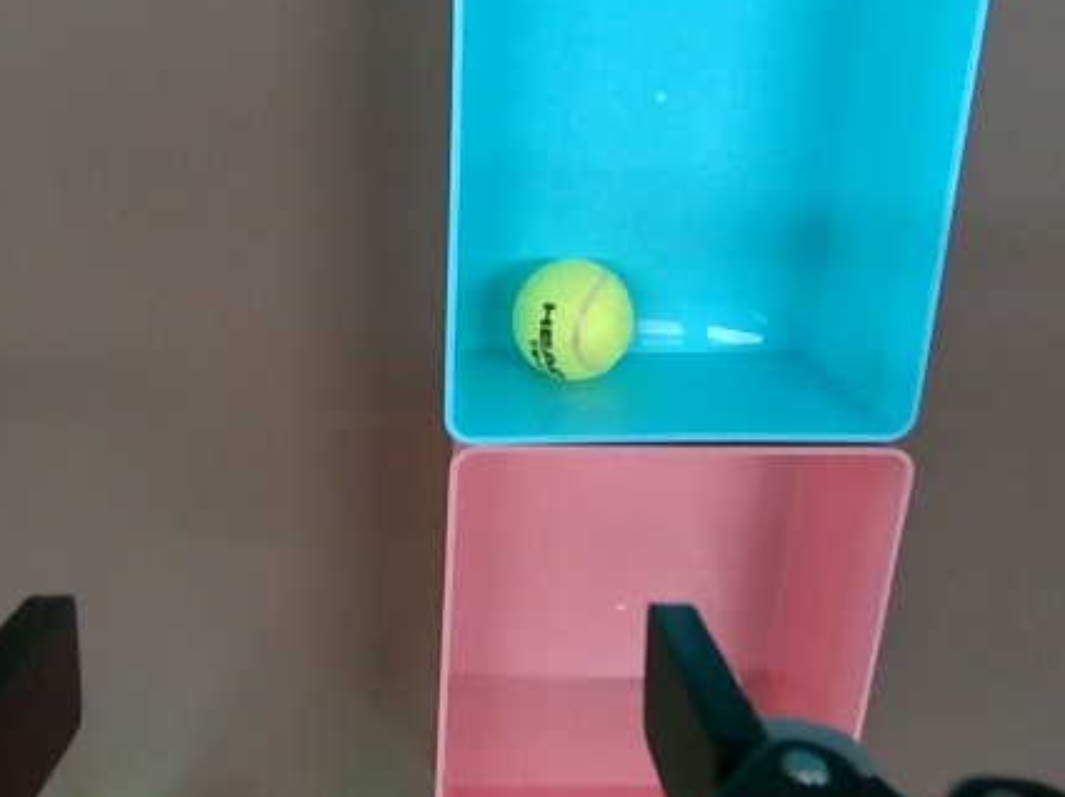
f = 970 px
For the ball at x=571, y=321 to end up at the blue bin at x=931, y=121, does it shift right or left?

right

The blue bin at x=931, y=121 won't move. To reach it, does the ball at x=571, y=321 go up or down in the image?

up

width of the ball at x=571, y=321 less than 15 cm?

yes

